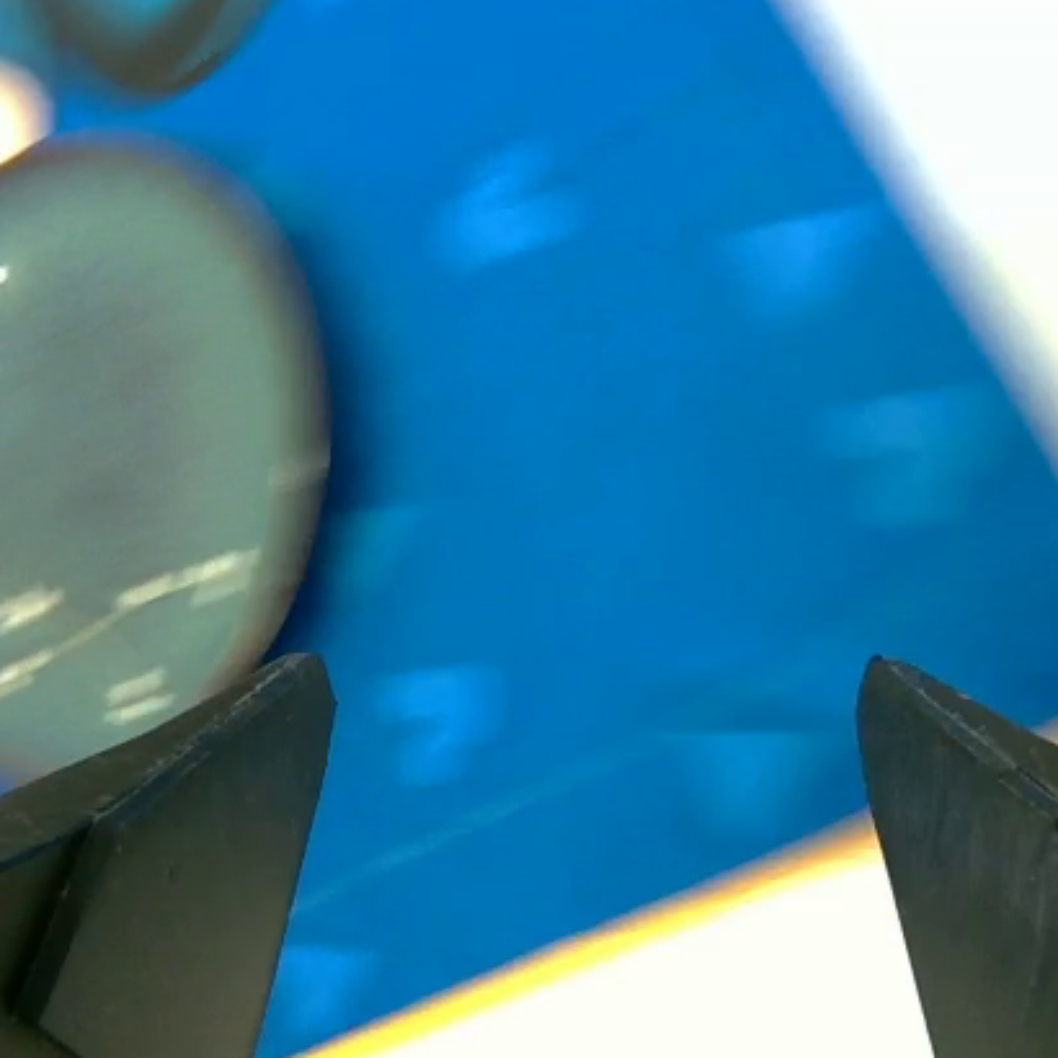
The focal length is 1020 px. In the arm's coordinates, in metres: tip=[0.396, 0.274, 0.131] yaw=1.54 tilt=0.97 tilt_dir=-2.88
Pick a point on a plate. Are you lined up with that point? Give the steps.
Plate: pixel (55, 463)
Going straight down, the gripper lands at: (784, 640)
Offset right in the image ≈ -0.257 m
Offset up in the image ≈ 0.059 m
Image right, in the arm's axes = (cos(yaw), sin(yaw)) = (cos(1.54), sin(1.54)) = (0.031, 1.000)
Image up, in the arm's axes = (-sin(yaw), cos(yaw)) = (-1.000, 0.031)
Move = offset right × image right + offset up × image up = -0.257 × (0.031, 1.000) + 0.059 × (-1.000, 0.031) = (-0.067, -0.255) m
New position = tip + move = (0.396, 0.274) + (-0.067, -0.255) = (0.329, 0.019) m
Distance to move = √((-0.067)² + (-0.255)²) = 0.264 m
Lined up (within 0.02 m)? 0.264 ≥ 0.02, so no
